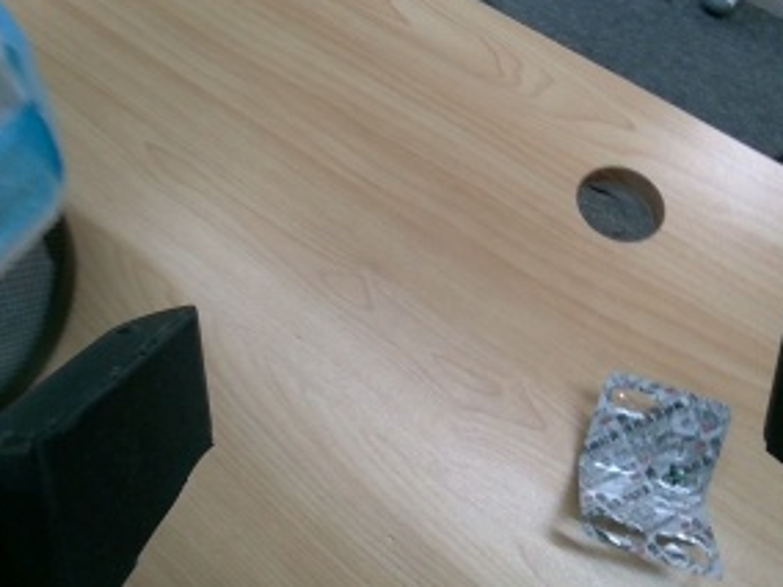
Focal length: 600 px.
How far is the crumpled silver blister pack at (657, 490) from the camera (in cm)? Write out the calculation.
True size ≈ 7.0 cm
Edges: (637, 552), (689, 396)
Apparent size = sqrt((689 - 637)^2 + (552 - 396)^2) = 164 px
Distance = focal length * true size / apparent size = 600 * 7.0 / 164 = 25.6 cm
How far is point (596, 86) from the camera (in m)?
0.364
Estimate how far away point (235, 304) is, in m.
0.286
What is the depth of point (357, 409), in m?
0.270
